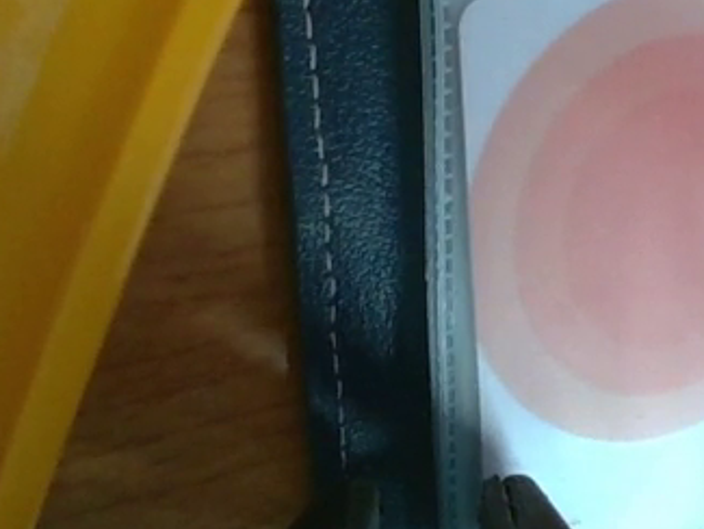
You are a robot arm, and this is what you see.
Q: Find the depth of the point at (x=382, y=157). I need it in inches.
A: 3.4
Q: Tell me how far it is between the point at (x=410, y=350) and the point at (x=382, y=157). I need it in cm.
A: 2.1
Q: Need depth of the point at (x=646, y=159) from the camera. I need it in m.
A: 0.090
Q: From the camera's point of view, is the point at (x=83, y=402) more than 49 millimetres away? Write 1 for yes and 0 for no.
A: 1
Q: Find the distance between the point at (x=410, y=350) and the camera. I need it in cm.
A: 9.3
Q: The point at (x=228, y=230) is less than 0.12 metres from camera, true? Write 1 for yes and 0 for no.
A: 1
